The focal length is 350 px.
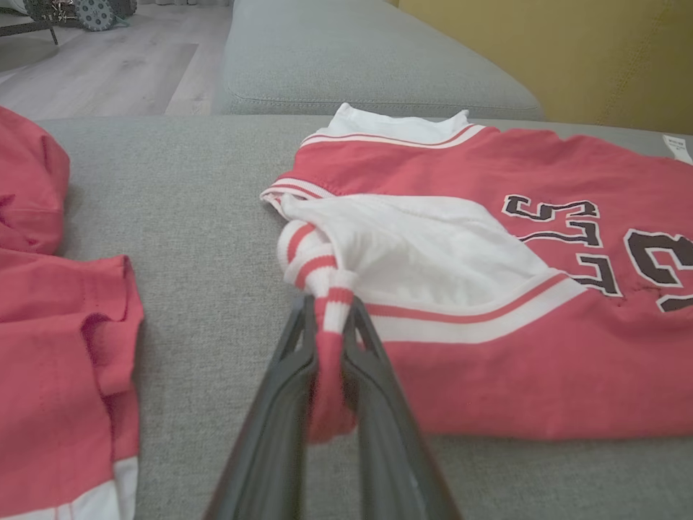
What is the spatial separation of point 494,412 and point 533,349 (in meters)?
0.03

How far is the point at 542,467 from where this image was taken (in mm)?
136

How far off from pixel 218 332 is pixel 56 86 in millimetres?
1778

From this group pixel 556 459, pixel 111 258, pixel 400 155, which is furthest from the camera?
pixel 400 155

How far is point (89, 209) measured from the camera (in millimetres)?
213

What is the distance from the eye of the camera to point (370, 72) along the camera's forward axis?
57.3cm

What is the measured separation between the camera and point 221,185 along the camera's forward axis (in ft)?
0.80

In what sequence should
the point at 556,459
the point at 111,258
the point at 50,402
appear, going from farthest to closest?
the point at 111,258 > the point at 556,459 > the point at 50,402

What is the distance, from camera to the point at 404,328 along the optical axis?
135 millimetres

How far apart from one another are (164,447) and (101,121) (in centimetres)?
32.8

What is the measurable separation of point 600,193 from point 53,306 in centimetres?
34.6

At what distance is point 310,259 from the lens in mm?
112

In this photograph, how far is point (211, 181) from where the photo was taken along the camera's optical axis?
0.807 ft

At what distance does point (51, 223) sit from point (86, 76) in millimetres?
1766

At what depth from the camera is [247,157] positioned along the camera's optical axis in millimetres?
280

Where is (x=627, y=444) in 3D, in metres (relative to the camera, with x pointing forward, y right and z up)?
(0.145, 0.117, -0.077)

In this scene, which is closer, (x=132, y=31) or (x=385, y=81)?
(x=385, y=81)

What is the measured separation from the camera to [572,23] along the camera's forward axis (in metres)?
0.61

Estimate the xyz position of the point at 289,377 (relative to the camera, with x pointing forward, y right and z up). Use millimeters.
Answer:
(74, -12, -25)

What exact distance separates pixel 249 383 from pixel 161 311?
57 millimetres

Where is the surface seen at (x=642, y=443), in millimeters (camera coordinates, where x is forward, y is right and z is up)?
(146, 125, -77)

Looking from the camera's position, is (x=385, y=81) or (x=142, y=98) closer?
(x=385, y=81)
